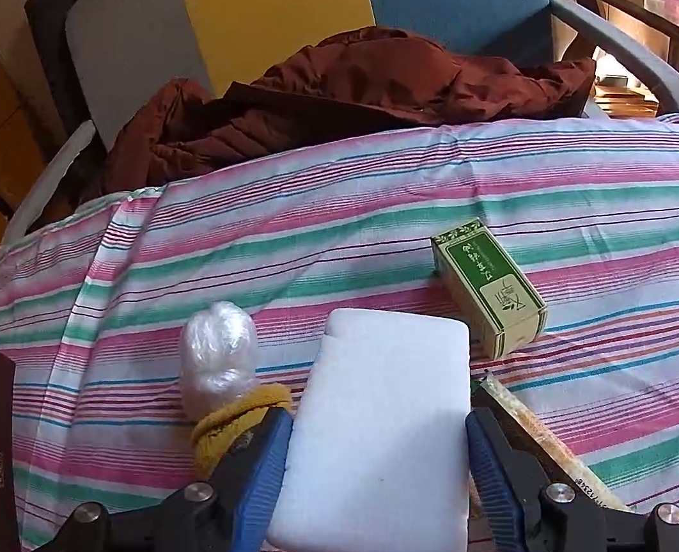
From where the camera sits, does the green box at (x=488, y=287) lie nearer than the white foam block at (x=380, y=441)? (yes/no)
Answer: no
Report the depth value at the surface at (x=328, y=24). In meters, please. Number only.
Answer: 0.693
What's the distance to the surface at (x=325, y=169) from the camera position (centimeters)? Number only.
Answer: 32.3
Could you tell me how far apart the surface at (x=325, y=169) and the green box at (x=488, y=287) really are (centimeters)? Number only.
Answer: 19.0
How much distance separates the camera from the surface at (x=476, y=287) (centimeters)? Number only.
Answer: 18.5
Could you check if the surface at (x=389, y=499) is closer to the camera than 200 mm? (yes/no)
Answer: yes
